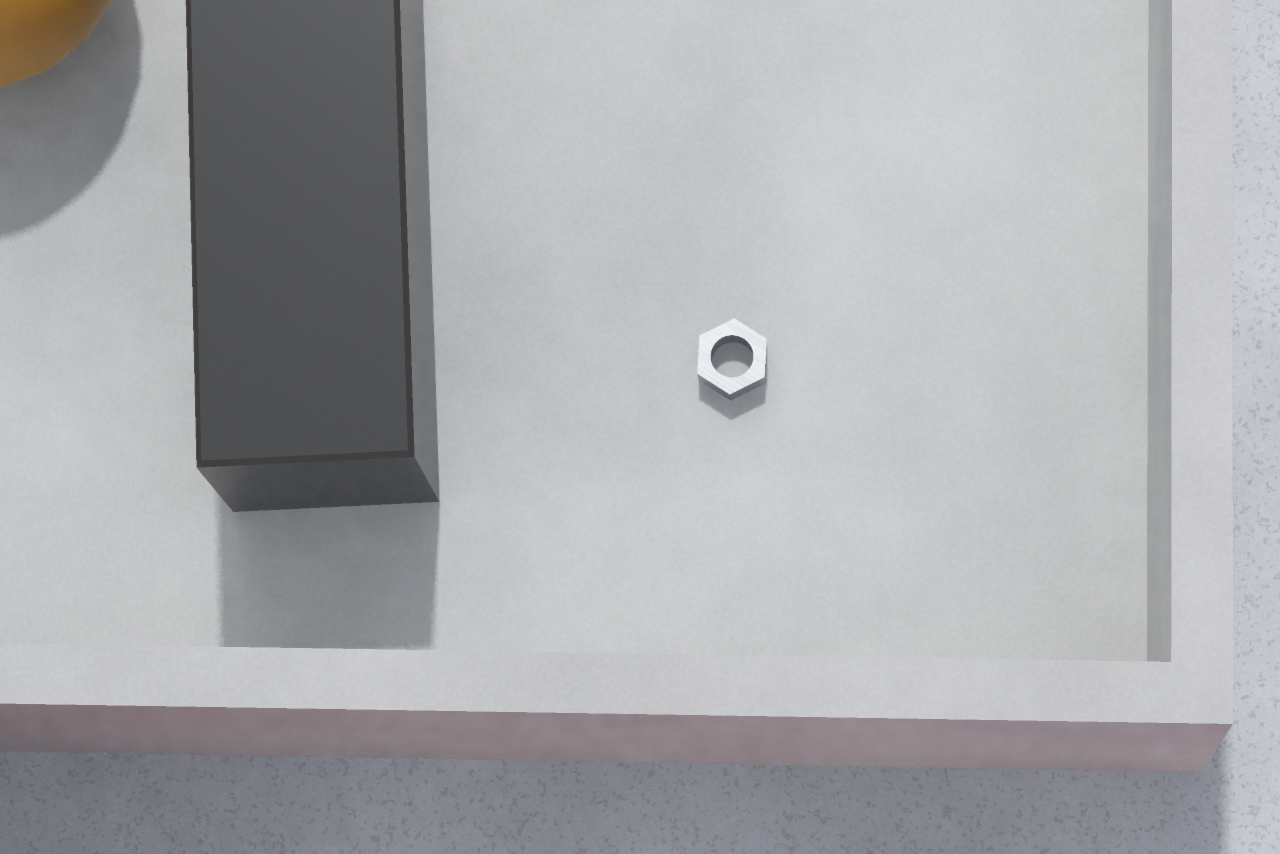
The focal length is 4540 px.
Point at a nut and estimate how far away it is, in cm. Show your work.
Location: (727, 336)
Endpoints: (730, 400), (734, 318)
Size in pixels = √((734 - 730)² + (400 - 318)²) = 82 px
Actual size ≈ 1.6 cm
Depth = focal length × actual size / size in pixels = 4540 × 1.6 / 82 = 88.6 cm
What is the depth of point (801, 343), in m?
0.87
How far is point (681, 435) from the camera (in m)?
0.87
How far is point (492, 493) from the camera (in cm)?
86.9
